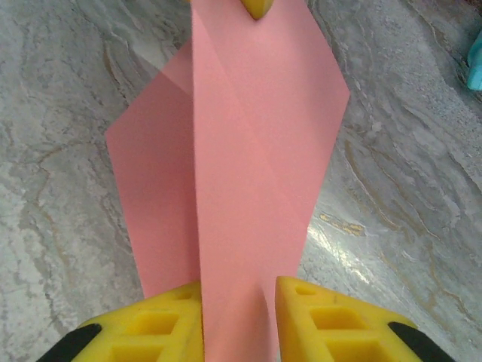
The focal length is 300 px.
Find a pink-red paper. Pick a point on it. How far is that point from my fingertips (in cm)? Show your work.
Where the fingertips would meet: pixel (245, 292), depth ≈ 9.3 cm
Pink-red paper: pixel (188, 173), depth ≈ 12.4 cm
Forward = object depth − fingertip depth = 12.4 − 9.3 = 3.1 cm
Right of the fingertips ≈ -2.3 cm
Down from the fingertips ≈ -3.9 cm
Total distance = √(forward² + right² + down²) = √(3.1² + (-2.3)² + (-3.9)²) = 5.5 cm
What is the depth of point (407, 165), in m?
0.167
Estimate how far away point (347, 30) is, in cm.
20.9
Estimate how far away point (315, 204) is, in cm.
14.0
